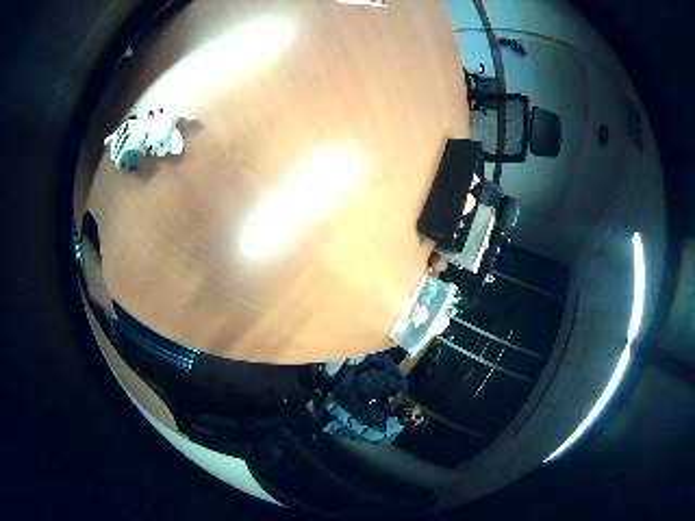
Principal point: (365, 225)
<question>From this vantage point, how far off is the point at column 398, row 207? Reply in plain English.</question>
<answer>Looking through the camera, the point at column 398, row 207 is about 17.5 inches away.</answer>
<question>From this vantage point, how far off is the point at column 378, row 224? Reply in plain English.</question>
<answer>Looking through the camera, the point at column 378, row 224 is about 15.8 inches away.</answer>
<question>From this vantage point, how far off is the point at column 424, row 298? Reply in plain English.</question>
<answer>Looking through the camera, the point at column 424, row 298 is about 31.8 inches away.</answer>
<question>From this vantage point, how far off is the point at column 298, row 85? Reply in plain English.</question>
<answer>Looking through the camera, the point at column 298, row 85 is about 6.7 inches away.</answer>
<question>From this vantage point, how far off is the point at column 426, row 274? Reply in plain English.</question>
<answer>Looking through the camera, the point at column 426, row 274 is about 34.1 inches away.</answer>
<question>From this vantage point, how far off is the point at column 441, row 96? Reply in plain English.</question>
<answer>Looking through the camera, the point at column 441, row 96 is about 18.0 inches away.</answer>
